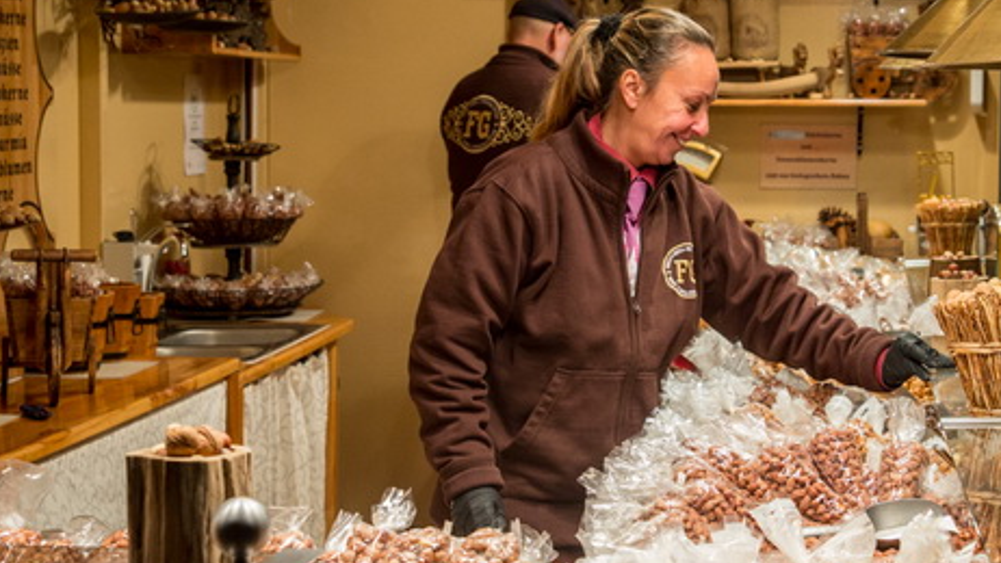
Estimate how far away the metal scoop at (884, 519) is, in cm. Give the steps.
Edge pixels: (814, 539), (933, 501)
True size ≈ 19.8 cm
Size in pixels = √((933 - 814)² + (539 - 501)²) = 125 px
Focal length ≈ 1700 px
Distance from the camera = focal length · true size / size in pixels = 1700 · 19.8 / 125 = 269.3 cm
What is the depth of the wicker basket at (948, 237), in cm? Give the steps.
Edge pixels: (922, 239), (978, 239)
True size ≈ 17.3 cm
Size in pixels = 978 - 922 = 56 px
Distance from the camera = focal length · true size / size in pixels = 1700 · 17.3 / 56 = 525.2 cm
